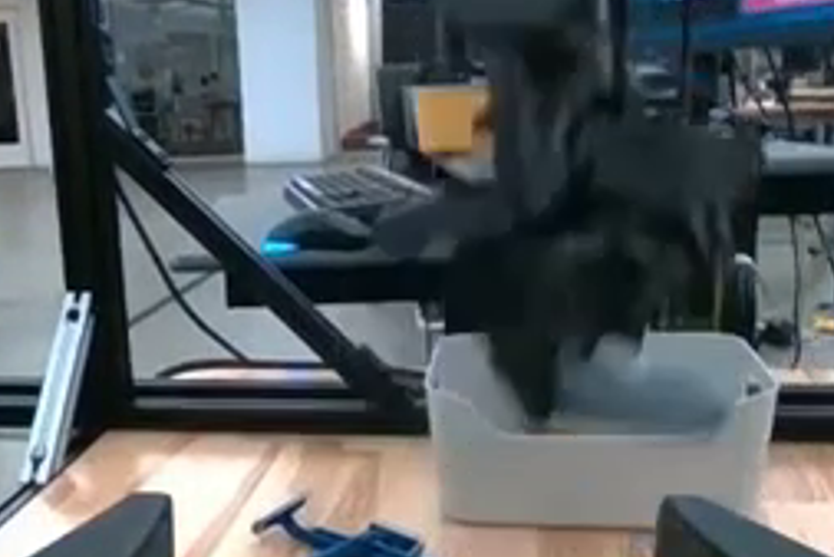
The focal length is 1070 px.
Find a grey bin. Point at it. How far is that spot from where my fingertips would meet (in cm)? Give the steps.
Where the fingertips would meet: at (420, 536), depth ≈ 10.9 cm
Grey bin: at (608, 443), depth ≈ 57.0 cm
Forward = object depth - fingertip depth = 57.0 - 10.9 = 46.1 cm
Right of the fingertips ≈ 14.5 cm
Down from the fingertips ≈ 2.9 cm
Straight-line distance = sqrt(forward^2 + right^2 + down^2) = sqrt(46.1^2 + 14.5^2 + 2.9^2) = 48.4 cm
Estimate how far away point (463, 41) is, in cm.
43.8
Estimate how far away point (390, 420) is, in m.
0.781
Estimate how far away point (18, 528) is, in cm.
64.7
